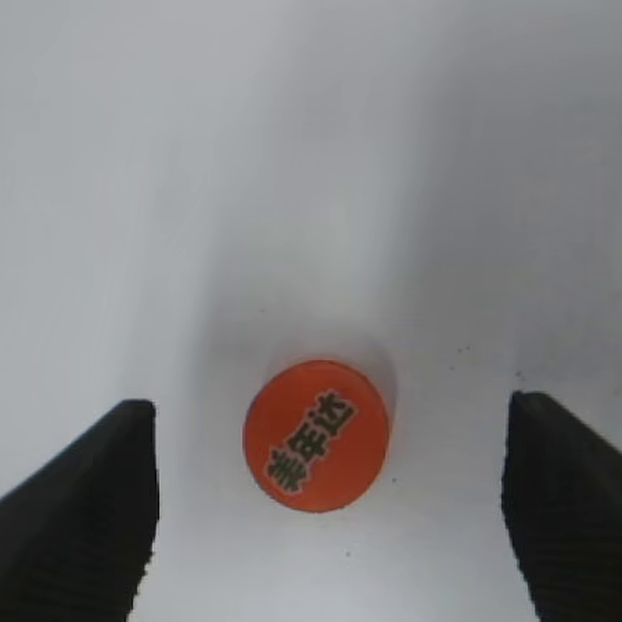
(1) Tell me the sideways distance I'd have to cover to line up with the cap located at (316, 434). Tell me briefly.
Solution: Roughly 0.3 cm left for the cap located at (316, 434).
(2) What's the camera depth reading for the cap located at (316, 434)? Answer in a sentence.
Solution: It's about 14.0 cm away.
